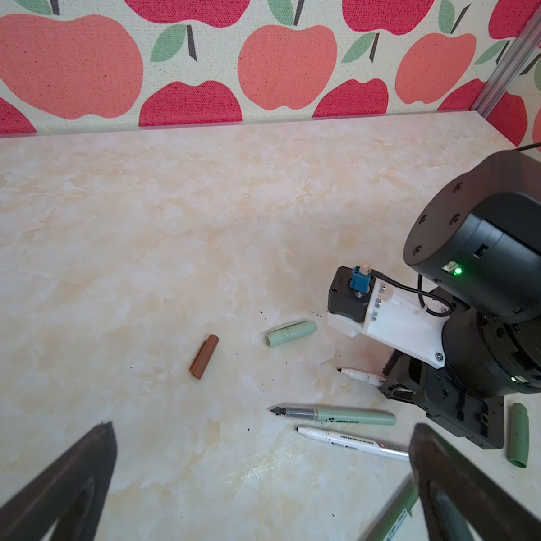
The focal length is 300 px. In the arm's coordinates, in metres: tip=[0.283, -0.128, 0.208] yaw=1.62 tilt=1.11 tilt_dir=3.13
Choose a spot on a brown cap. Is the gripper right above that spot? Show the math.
Brown cap: pixel (204, 355)
Where the gripper would land: (228, 481)
Offset right in the image ~ -0.029 m
Offset up in the image ~ 0.096 m
Image right, in the arm's axes = (cos(yaw), sin(yaw)) = (cos(1.62), sin(1.62)) = (-0.049, 0.999)
Image up, in the arm's axes = (-sin(yaw), cos(yaw)) = (-0.999, -0.049)
Move = offset right * image right + offset up * image up = -0.029 * (-0.049, 0.999) + 0.096 * (-0.999, -0.049) = (-0.094, -0.034) m
New position = tip + move = (0.283, -0.128) + (-0.094, -0.034) = (0.189, -0.162) m
Distance to move = sqrt((-0.094)**2 + (-0.034)**2) = 0.100 m
Lined up (within 0.02 m)? 0.100 >= 0.02, so no
